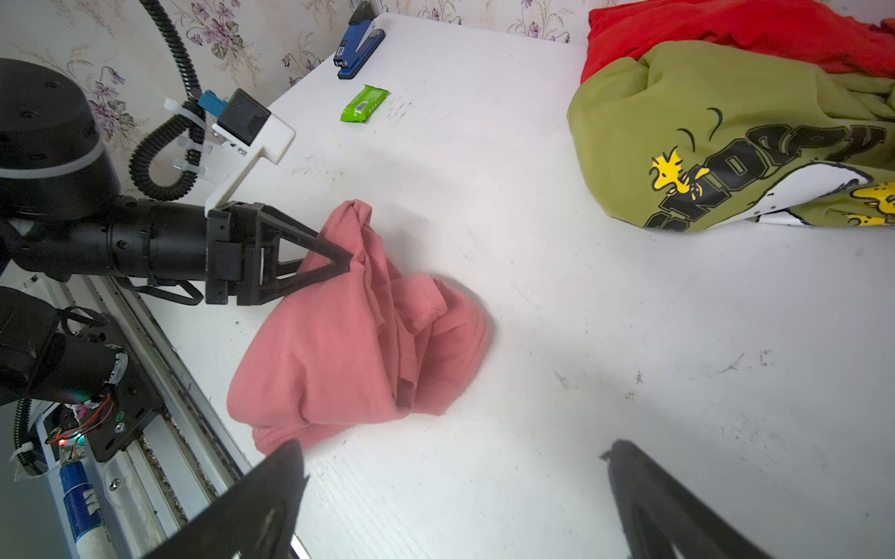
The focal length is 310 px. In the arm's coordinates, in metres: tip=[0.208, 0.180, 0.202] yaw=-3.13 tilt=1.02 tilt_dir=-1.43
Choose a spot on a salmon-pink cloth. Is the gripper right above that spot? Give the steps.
Salmon-pink cloth: at (368, 348)
Going straight down, the gripper lands at: (498, 470)
Gap right in the picture ≈ -0.085 m
Gap up in the picture ≈ 0.074 m
Picture right, in the arm's axes = (cos(yaw), sin(yaw)) = (cos(-3.13), sin(-3.13)) = (-1.000, -0.012)
Picture up, in the arm's axes = (-sin(yaw), cos(yaw)) = (0.012, -1.000)
Move = gap right × picture right + gap up × picture up = -0.085 × (-1.000, -0.012) + 0.074 × (0.012, -1.000) = (0.086, -0.073) m
Target = tip + move = (0.208, 0.180) + (0.086, -0.073) = (0.294, 0.107) m
Distance to move = √(0.086² + (-0.073)²) = 0.113 m
Lined up (within 0.02 m)? 0.113 ≥ 0.02, so no
